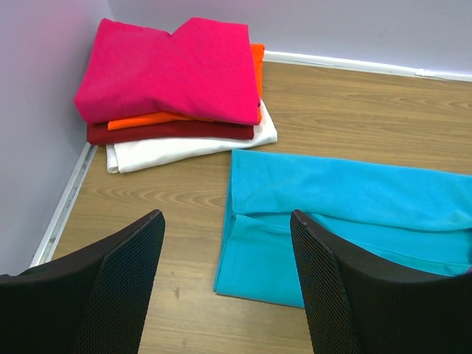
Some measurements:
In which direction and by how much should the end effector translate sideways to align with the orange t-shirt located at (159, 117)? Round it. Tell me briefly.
4 inches left, more or less.
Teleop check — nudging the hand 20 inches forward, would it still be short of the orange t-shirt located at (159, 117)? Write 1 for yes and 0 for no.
0
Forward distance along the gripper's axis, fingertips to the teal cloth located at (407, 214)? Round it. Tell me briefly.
About 6 inches.
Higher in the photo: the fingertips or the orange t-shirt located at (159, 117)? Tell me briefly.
In the photo, the orange t-shirt located at (159, 117) appears higher than the fingertips.
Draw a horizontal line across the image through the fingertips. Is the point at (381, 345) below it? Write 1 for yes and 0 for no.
1.
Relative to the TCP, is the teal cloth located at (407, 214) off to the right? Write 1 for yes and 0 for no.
1
